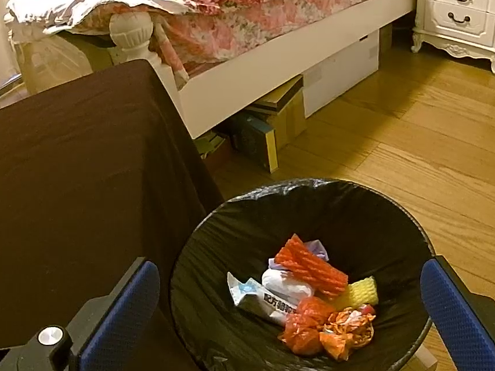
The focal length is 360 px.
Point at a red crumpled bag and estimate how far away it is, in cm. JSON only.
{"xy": [304, 323], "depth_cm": 34.3}
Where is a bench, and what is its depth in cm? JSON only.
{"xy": [17, 163], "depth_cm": 29.9}
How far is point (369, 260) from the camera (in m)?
0.41
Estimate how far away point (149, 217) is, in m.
0.25
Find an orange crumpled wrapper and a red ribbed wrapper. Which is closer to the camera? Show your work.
Orange crumpled wrapper: at (347, 327), depth ≈ 32.5 cm
Red ribbed wrapper: at (310, 264), depth ≈ 39.0 cm
Comparison: 32.5 < 39.0
Answer: orange crumpled wrapper
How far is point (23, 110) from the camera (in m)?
0.41
